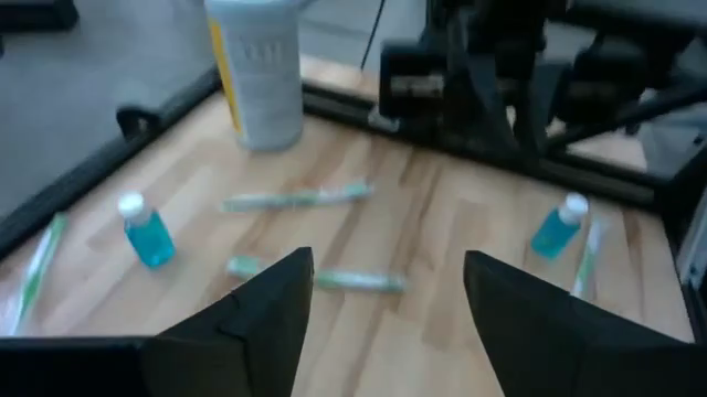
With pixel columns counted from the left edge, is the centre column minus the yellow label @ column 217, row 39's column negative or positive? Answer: Positive.
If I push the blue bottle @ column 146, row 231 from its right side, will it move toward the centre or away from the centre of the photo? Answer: Away from the centre.
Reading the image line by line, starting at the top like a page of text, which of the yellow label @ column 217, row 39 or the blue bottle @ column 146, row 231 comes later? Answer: The blue bottle.
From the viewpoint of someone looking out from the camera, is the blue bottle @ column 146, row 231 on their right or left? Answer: Left.
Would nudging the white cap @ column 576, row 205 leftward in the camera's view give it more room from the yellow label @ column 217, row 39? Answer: No.
